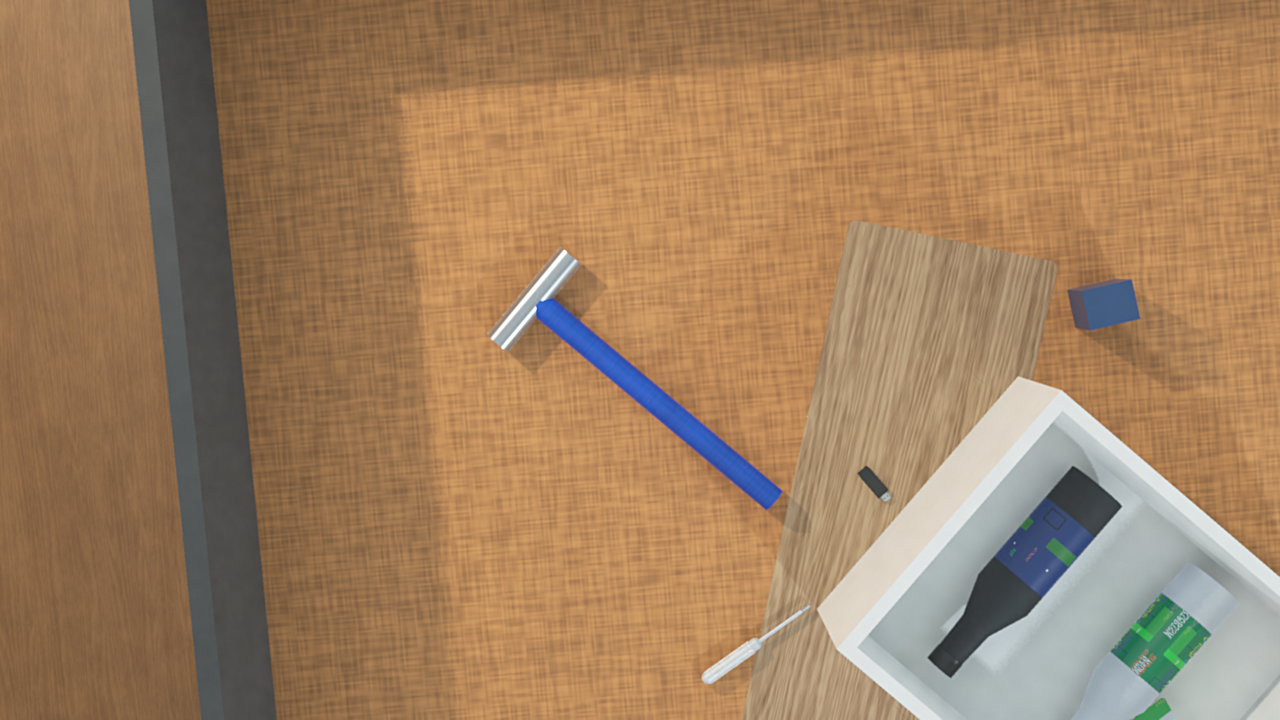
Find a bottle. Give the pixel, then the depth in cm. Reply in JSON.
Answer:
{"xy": [1028, 565], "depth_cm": 159.0}

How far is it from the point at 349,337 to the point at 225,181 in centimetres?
19.2

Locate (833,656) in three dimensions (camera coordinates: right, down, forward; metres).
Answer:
(0.190, 0.292, 1.659)

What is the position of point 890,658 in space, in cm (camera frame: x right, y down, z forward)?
(24.1, 28.7, 162.3)

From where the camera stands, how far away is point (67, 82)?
97.48 inches

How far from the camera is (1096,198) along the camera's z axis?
163.1 cm

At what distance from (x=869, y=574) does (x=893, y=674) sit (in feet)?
0.34

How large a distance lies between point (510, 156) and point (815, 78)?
0.996 ft

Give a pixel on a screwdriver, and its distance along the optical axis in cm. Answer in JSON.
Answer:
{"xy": [742, 653], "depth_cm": 164.7}

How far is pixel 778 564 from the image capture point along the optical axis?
165.3 cm

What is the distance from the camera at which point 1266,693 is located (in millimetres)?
1650

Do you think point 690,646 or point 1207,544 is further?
point 690,646

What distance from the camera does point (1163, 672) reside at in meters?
1.60

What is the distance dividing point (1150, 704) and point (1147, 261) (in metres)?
0.43

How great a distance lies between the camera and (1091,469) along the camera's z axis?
5.393 feet

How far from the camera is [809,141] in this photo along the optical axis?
1.63 meters

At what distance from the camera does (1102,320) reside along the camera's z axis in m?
1.58
